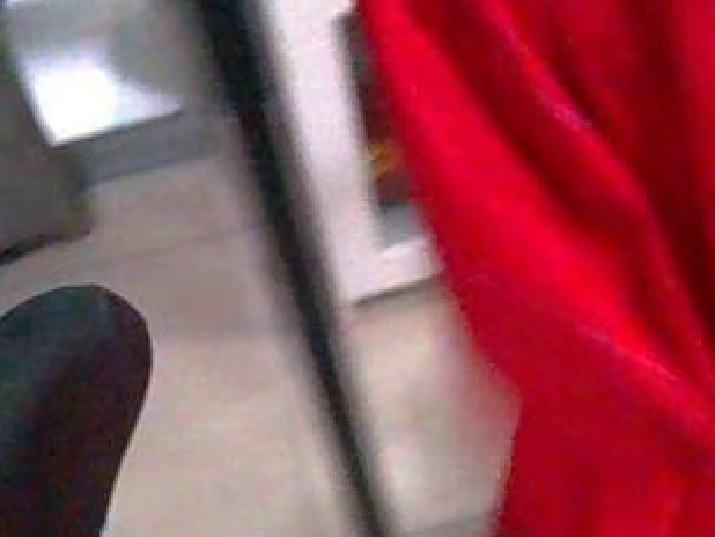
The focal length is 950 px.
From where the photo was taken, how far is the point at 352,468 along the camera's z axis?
479mm

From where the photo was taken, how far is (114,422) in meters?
0.09

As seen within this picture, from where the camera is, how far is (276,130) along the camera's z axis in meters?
0.35

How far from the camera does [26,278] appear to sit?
46.98 inches

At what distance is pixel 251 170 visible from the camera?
0.36 m

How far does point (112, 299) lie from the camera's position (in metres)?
0.09

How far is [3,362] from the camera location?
7.8 cm

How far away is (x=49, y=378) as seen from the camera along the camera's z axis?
0.253 ft
